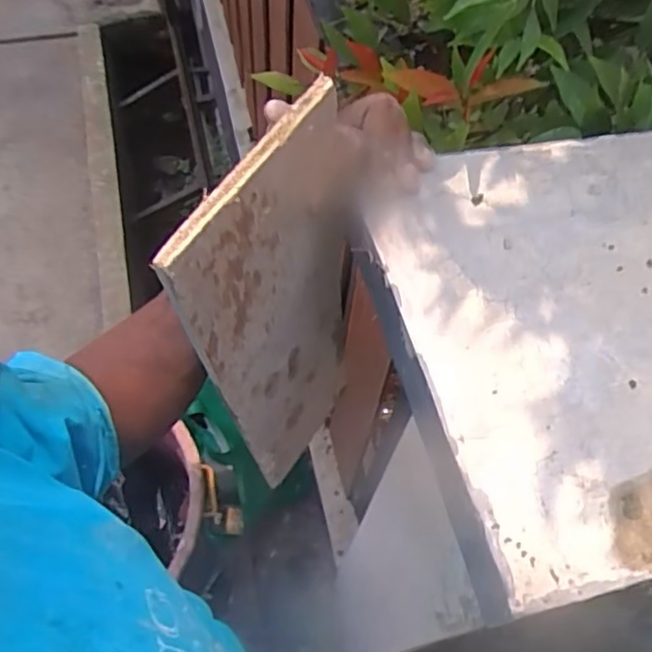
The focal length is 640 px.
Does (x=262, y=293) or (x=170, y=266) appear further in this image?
(x=262, y=293)

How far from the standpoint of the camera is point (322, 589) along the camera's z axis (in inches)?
52.15

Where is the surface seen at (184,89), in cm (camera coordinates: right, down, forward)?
(-56.1, -93.8, 252.6)

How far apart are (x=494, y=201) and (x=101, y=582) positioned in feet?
0.863

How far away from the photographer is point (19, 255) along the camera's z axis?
206.4 centimetres

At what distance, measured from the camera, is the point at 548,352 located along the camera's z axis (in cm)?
29.8

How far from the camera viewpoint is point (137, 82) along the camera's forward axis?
8.455 ft

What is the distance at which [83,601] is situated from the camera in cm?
25.0

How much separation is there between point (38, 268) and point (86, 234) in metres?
0.204

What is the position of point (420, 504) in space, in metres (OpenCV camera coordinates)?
(0.178, 0.337, 1.200)

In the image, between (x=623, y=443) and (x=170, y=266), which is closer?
(x=170, y=266)

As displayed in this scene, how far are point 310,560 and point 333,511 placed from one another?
18.4 centimetres

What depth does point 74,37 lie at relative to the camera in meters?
2.507

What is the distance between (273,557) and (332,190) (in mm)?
1211

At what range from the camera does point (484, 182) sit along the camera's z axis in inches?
13.51

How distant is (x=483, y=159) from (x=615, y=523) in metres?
0.197

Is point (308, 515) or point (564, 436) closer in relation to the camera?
point (564, 436)

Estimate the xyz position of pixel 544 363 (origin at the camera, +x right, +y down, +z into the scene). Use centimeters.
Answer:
(10.1, 1.7, 29.5)

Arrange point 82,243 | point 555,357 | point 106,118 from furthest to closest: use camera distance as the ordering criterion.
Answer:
point 106,118 → point 82,243 → point 555,357

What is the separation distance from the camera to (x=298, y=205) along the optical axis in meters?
0.319

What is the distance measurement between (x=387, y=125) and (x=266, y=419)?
0.215 metres

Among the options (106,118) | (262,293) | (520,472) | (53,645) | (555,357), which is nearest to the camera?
(53,645)

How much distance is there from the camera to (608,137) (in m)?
0.370
